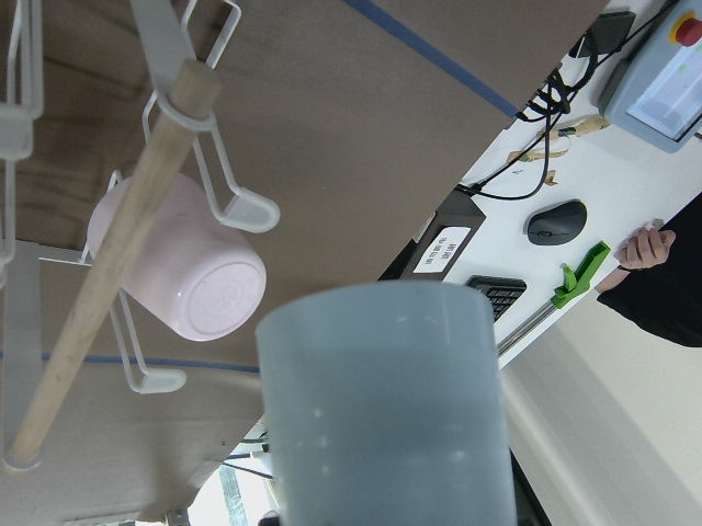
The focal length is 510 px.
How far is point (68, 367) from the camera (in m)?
0.227
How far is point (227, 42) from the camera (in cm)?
32.4
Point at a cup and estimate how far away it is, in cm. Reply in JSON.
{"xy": [384, 397], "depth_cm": 11.9}
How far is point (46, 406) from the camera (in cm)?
24.1
